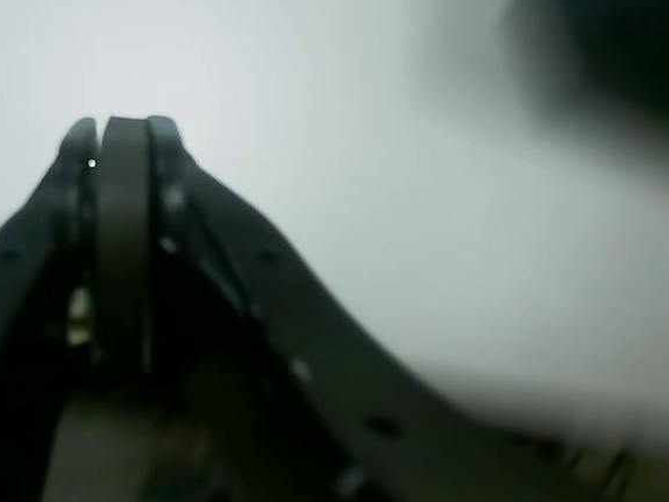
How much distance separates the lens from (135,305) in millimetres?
91

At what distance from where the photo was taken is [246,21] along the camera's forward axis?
17.9 centimetres

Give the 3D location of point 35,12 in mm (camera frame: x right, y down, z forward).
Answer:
(-79, -64, 155)

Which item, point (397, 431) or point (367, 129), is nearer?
point (397, 431)

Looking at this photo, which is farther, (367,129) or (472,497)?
(367,129)

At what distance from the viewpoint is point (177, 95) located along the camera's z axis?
0.168 metres

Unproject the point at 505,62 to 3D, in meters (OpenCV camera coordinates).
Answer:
(0.050, -0.058, 0.210)

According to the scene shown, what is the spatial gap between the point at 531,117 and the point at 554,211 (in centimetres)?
2.9

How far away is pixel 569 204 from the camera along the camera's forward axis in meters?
0.210

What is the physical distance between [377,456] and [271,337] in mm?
17

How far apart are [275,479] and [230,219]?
34 millimetres

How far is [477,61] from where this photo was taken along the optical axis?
0.676ft

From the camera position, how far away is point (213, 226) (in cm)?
8.7

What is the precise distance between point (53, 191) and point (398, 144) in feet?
0.394

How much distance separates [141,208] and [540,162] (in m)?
0.148

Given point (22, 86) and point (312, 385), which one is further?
point (22, 86)

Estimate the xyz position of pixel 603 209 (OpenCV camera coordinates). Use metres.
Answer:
(0.077, -0.013, 0.214)

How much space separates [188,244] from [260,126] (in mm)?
94

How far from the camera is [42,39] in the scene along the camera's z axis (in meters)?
0.155

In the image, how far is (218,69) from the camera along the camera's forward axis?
0.173 metres

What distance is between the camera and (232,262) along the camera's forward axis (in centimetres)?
8.1
